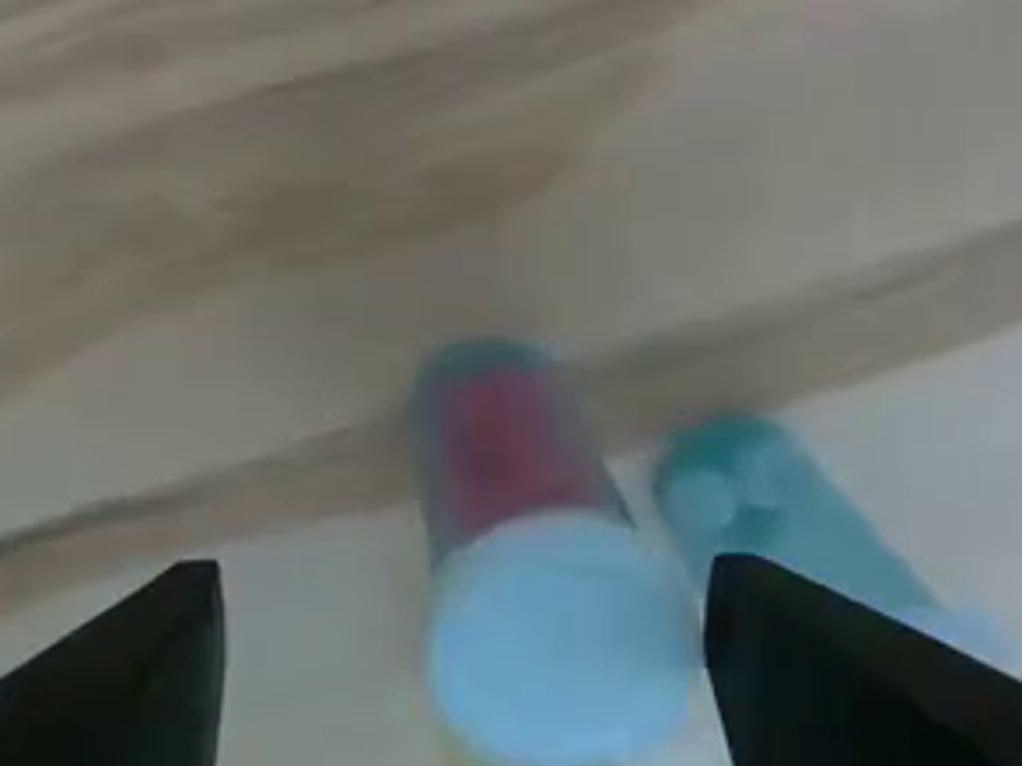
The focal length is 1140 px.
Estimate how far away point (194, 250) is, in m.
0.152
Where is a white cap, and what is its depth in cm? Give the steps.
Position in the image: (565, 634)
Endpoints: (432, 641), (694, 641)
Size in pixels = 694 - 432 = 262 px
Real size ≈ 2.5 cm
Distance = focal length * real size / size in pixels = 1140 * 2.5 / 262 = 10.9 cm
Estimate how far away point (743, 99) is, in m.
0.146
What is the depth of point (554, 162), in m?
0.149
